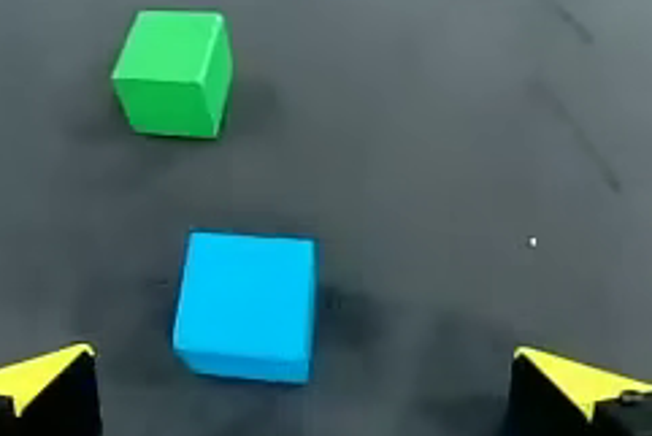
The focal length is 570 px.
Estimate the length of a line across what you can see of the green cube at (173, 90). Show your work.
Actual span ≈ 4.0 cm
Edge pixels: (173, 12), (173, 134)
Span in pixels = 134 - 12 = 122 px
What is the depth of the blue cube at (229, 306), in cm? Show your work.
Actual span ≈ 3.0 cm
Edge pixels: (181, 303), (313, 312)
Span in pixels = √((313 - 181)² + (312 - 303)²) = 132 px
Distance = focal length × actual span / span in pixels = 570 × 3.0 / 132 = 13.0 cm
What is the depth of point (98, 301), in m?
0.16
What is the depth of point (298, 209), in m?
0.17
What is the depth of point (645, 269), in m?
0.15
